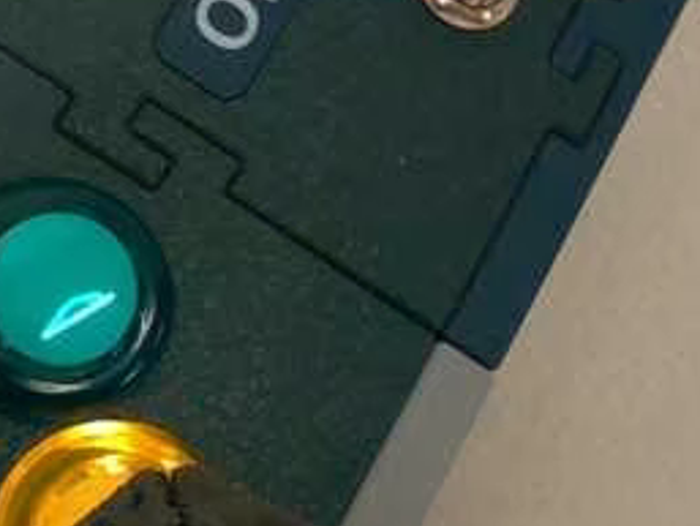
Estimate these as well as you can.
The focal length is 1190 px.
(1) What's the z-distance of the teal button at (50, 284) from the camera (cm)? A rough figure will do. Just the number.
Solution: 15
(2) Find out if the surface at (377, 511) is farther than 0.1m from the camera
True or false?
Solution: True
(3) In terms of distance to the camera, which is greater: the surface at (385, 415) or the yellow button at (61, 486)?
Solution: surface at (385, 415)
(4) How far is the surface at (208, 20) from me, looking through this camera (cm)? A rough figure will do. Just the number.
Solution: 17
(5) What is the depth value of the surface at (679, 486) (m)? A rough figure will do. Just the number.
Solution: 0.28
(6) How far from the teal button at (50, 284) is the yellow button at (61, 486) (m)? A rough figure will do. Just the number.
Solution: 0.03
